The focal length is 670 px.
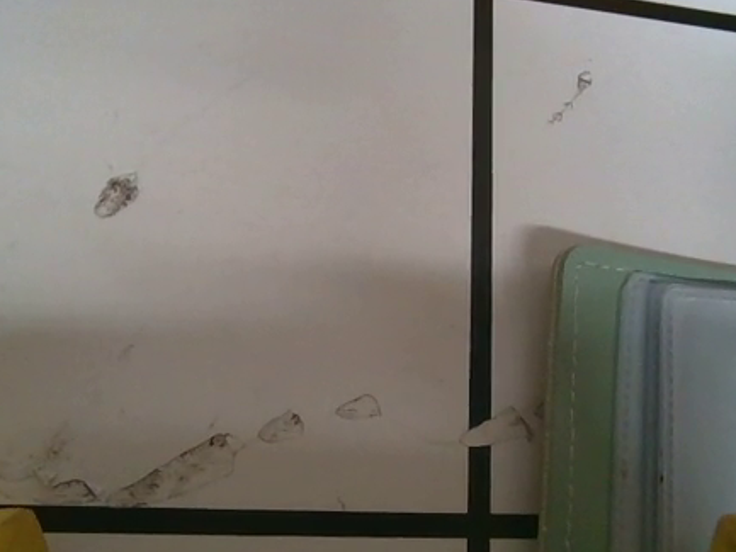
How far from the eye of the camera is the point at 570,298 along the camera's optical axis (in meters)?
0.11

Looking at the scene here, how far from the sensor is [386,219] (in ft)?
0.39

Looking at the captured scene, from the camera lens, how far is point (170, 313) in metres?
0.11

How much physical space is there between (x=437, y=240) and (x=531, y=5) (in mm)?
52

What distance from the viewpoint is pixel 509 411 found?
0.375 ft

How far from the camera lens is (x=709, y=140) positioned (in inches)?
5.22

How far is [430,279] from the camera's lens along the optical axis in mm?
117

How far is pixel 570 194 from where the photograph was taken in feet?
0.41

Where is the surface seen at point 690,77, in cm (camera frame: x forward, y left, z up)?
(13.5, -6.4, 4.0)

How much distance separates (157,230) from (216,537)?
50mm

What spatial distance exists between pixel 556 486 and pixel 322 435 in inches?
1.51

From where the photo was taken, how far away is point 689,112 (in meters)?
0.13

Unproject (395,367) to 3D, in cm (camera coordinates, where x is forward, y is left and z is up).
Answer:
(11.3, -0.5, -1.5)

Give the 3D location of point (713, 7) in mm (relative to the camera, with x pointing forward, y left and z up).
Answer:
(139, -71, 55)

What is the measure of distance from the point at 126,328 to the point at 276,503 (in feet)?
0.12

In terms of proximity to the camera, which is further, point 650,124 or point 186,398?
point 650,124

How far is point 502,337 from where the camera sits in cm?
11.7

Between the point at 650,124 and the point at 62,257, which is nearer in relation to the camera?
the point at 62,257

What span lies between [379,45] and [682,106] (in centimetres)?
6.1

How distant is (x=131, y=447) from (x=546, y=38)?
10.5cm
